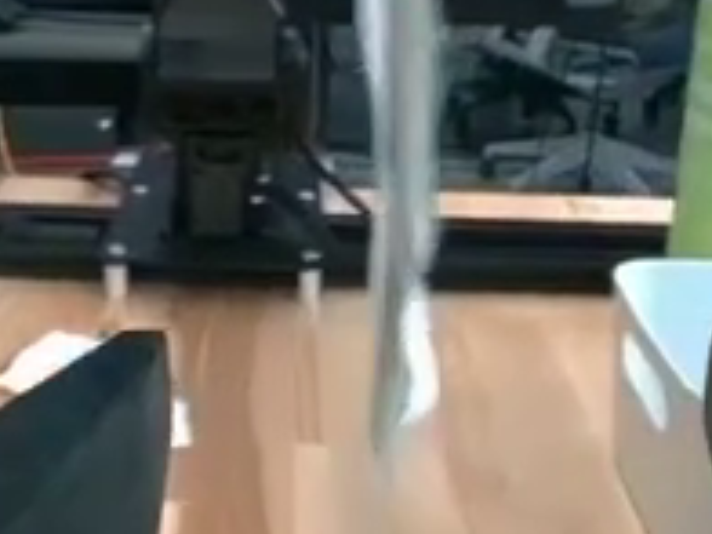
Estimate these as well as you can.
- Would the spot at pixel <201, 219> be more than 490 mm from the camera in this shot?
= Yes.
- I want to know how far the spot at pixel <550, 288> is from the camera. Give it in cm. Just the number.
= 69.2
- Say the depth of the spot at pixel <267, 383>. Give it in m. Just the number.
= 0.563
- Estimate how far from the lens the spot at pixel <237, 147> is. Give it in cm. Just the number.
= 65.9
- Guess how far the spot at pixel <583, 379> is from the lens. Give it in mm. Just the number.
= 586
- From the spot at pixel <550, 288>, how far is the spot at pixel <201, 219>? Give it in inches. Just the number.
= 8.1
